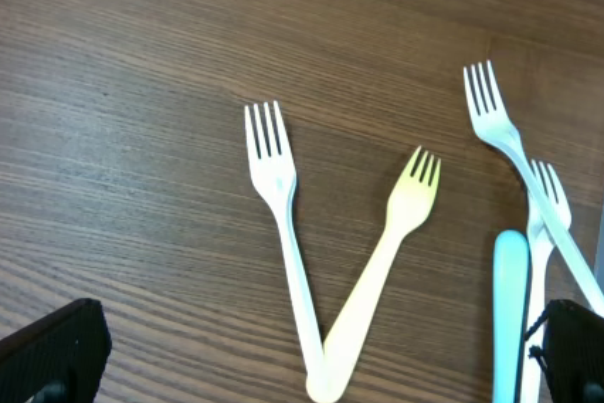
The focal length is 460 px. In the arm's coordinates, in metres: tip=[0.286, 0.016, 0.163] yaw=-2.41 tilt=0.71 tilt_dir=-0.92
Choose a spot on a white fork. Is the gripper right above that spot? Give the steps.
White fork: pixel (278, 202)
Spot straight below the gripper: (305, 294)
Offset right in the image ≈ -0.017 m
Offset up in the image ≈ 0.051 m
Image right, in the arm's axes = (cos(yaw), sin(yaw)) = (cos(-2.41), sin(-2.41)) = (-0.744, -0.668)
Image up, in the arm's axes = (-sin(yaw), cos(yaw)) = (0.668, -0.744)
Move = offset right × image right + offset up × image up = -0.017 × (-0.744, -0.668) + 0.051 × (0.668, -0.744) = (0.047, -0.027) m
Target = tip + move = (0.286, 0.016) + (0.047, -0.027) = (0.333, -0.011) m
Distance to move = √(0.047² + (-0.027)²) = 0.054 m
Lined up (within 0.02 m)? 0.054 ≥ 0.02, so no
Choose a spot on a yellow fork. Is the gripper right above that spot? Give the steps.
Yellow fork: pixel (392, 236)
Spot straight below the gripper: (305, 294)
Offset right in the image ≈ 0.051 m
Offset up in the image ≈ 0.034 m
Image right, in the arm's axes = (cos(yaw), sin(yaw)) = (cos(-2.41), sin(-2.41)) = (-0.744, -0.668)
Image up, in the arm's axes = (-sin(yaw), cos(yaw)) = (0.668, -0.744)
Move = offset right × image right + offset up × image up = 0.051 × (-0.744, -0.668) + 0.034 × (0.668, -0.744) = (-0.015, -0.059) m
Target = tip + move = (0.286, 0.016) + (-0.015, -0.059) = (0.271, -0.043) m
Distance to move = √((-0.015)² + (-0.059)²) = 0.061 m
Lined up (within 0.02 m)? 0.061 ≥ 0.02, so no
